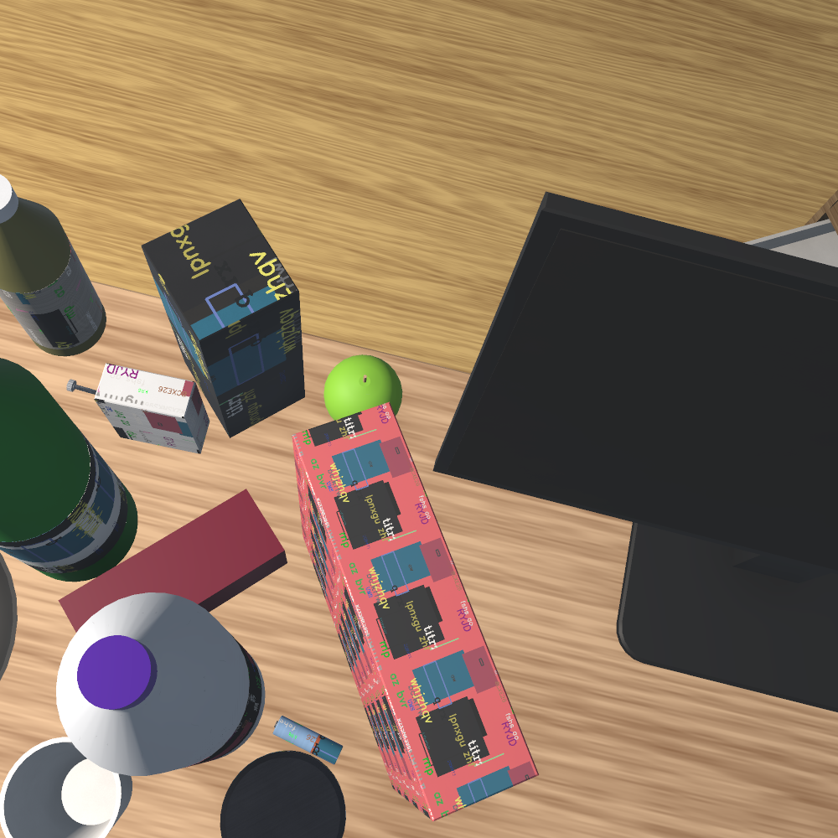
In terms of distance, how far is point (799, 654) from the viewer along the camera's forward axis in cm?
72.4

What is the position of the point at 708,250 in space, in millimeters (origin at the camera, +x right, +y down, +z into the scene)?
(102, -59, 328)

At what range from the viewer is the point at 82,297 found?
2.293ft

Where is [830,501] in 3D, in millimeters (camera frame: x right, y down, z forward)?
(234, 47, 527)

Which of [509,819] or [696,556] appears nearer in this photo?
[509,819]

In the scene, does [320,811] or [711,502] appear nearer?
[711,502]

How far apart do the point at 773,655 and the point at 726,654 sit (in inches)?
1.46

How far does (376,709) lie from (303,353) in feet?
1.070

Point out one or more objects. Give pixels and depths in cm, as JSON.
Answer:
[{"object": "box", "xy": [153, 408], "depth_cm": 65.3}]

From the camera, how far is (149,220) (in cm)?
184.9

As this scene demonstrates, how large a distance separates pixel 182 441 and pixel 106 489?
10.7 cm

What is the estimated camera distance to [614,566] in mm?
742

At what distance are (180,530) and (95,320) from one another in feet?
0.637

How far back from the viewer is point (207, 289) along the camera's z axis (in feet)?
1.875

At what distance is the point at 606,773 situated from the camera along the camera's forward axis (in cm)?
69.1

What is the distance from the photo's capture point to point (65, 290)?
0.669m

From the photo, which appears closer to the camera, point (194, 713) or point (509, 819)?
point (194, 713)

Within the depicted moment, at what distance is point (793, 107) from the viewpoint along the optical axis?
2094 mm
